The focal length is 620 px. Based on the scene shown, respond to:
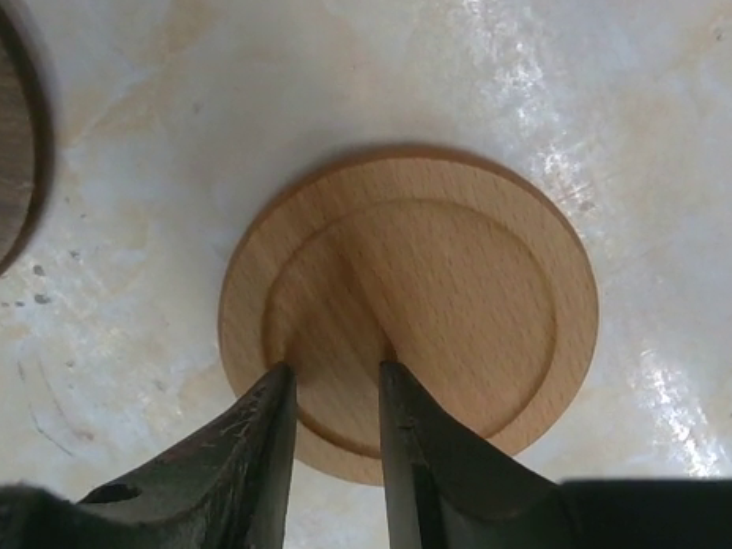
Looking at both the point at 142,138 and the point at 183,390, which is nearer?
the point at 142,138

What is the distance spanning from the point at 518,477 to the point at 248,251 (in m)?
0.082

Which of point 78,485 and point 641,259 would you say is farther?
point 78,485

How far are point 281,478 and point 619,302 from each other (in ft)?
0.300

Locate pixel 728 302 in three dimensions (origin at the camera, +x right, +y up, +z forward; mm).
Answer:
(89, -7, 153)

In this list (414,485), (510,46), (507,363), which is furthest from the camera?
(507,363)

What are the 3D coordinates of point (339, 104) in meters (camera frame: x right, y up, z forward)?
(-0.006, 0.036, 0.133)

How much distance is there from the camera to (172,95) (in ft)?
0.430

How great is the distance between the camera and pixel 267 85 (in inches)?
5.16

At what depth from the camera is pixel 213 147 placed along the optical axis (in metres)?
0.136

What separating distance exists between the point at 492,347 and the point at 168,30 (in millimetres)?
101

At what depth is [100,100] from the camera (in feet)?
0.430

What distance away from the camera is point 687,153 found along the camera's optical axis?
0.139 m

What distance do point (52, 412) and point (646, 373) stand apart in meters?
0.156

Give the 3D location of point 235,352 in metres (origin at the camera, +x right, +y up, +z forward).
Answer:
(-0.032, -0.019, 0.150)

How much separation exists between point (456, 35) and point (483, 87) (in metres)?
0.012

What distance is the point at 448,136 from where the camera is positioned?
0.447ft

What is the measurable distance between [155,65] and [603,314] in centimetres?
11.9

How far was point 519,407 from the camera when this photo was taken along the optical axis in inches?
6.15

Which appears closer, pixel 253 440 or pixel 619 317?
pixel 253 440

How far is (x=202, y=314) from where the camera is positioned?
15.1 centimetres

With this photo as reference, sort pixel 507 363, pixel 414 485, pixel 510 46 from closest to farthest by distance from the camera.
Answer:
pixel 414 485
pixel 510 46
pixel 507 363

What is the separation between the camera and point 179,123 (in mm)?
133
